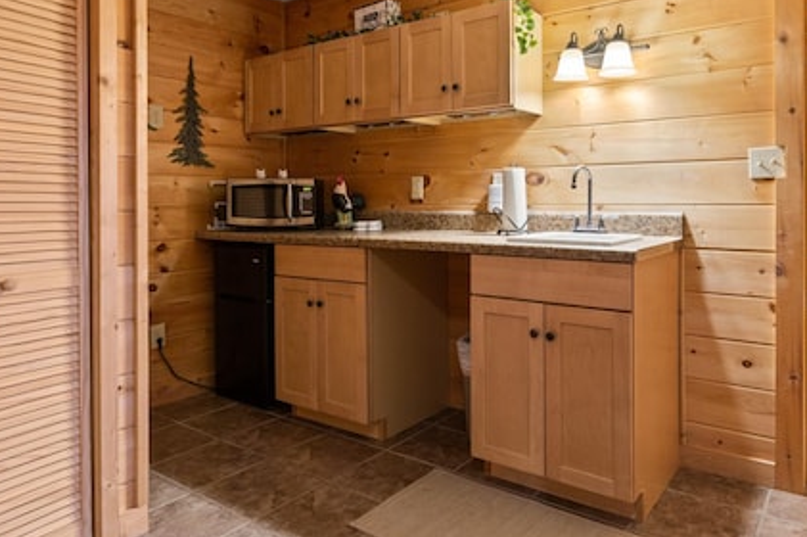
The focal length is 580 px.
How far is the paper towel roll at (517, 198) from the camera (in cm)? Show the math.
Edges: (516, 166), (516, 230)
Real span: about 29.0 cm
Span in pixels = 230 - 166 = 64 px
Depth = focal length * real span / span in pixels = 580 * 29.0 / 64 = 262.8 cm
